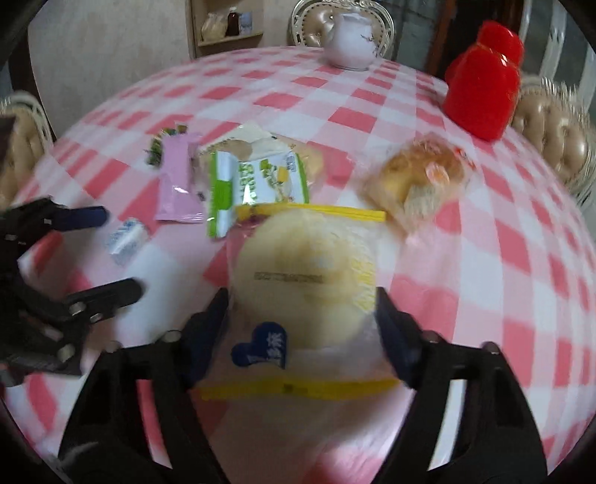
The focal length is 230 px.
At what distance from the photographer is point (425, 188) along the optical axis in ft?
0.450

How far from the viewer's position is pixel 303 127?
0.238 meters

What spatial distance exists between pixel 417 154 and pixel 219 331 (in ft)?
0.531

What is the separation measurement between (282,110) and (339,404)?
298 millimetres

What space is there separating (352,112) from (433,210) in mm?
195

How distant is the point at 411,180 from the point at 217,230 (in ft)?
0.428

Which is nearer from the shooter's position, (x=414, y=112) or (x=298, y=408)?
(x=298, y=408)

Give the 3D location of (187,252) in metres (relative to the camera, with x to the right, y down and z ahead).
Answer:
(-0.076, 0.014, 0.139)

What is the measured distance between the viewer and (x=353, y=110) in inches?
10.94

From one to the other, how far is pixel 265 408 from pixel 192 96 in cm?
40.8

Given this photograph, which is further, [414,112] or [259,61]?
[259,61]

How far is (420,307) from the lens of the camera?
0.124 metres

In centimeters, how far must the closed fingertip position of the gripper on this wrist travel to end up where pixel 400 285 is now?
6.1

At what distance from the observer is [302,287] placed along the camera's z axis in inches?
3.53

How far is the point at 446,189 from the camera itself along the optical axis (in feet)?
0.440

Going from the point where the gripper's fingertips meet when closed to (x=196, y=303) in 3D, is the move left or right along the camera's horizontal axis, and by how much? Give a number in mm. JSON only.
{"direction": "left", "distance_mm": 63}

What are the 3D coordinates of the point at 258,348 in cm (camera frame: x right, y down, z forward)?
(-1.7, 4.5, 7.8)

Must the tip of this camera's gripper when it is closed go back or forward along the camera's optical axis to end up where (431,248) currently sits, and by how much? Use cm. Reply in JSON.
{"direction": "forward", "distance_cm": 2.2}

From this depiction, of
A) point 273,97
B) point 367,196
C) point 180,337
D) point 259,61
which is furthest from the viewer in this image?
point 259,61

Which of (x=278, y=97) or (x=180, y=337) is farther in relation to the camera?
(x=278, y=97)

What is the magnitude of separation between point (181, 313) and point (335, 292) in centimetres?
9.0

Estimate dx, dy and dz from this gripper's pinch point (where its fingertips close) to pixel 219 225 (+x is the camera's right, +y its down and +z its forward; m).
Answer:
(-0.051, -0.040, 0.004)

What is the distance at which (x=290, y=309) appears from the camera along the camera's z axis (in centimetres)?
8.7

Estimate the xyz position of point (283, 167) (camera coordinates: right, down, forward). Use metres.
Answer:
(-0.013, -0.043, 0.149)

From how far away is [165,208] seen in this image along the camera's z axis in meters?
0.145

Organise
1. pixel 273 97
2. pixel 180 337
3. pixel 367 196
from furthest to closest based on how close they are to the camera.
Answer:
pixel 273 97, pixel 367 196, pixel 180 337

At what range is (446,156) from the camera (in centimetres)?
14.5
